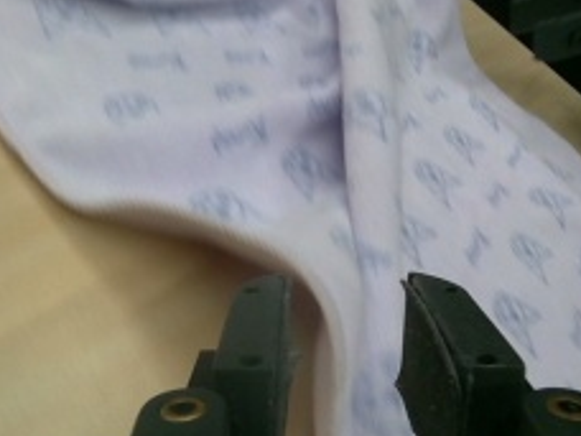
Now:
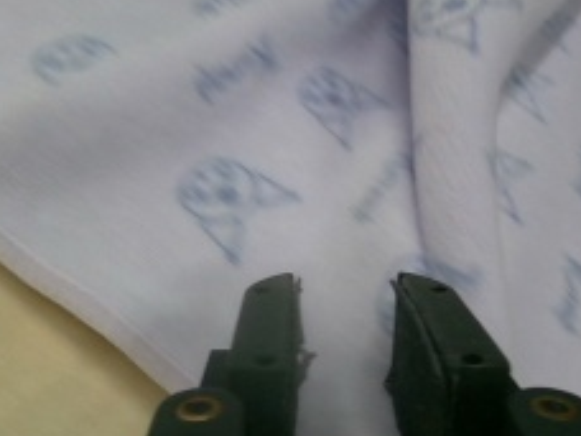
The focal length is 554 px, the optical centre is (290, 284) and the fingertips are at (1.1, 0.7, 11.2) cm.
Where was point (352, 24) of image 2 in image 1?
[322, 123]
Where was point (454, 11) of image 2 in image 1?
[369, 115]
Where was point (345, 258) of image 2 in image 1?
[310, 280]
